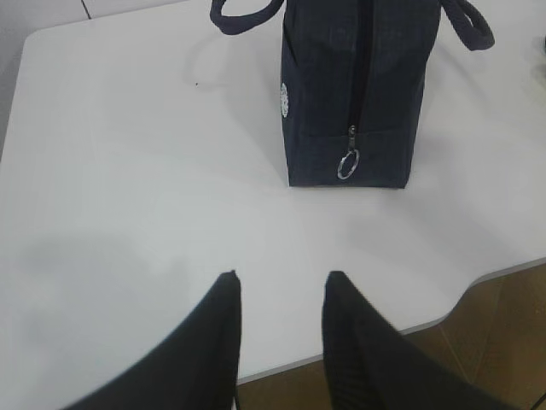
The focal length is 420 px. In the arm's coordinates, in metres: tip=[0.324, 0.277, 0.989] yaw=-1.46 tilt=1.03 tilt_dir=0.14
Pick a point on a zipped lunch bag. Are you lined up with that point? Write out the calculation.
Zipped lunch bag: at (354, 89)
Going straight down, the gripper lands: below the image
Error right in the image ≈ 0.060 m
Error up in the image ≈ 0.250 m
Image right, in the arm's axes = (cos(yaw), sin(yaw)) = (cos(-1.46), sin(-1.46)) = (0.111, -0.994)
Image up, in the arm's axes = (-sin(yaw), cos(yaw)) = (0.994, 0.111)
Move = error right · image right + error up · image up = 0.060 · (0.111, -0.994) + 0.250 · (0.994, 0.111) = (0.255, -0.032) m
Goal = tip + move = (0.324, 0.277) + (0.255, -0.032) = (0.579, 0.245) m
Distance to move = √(0.255² + (-0.032)²) = 0.257 m
Lined up (within 0.02 m)? 0.257 ≥ 0.02, so no
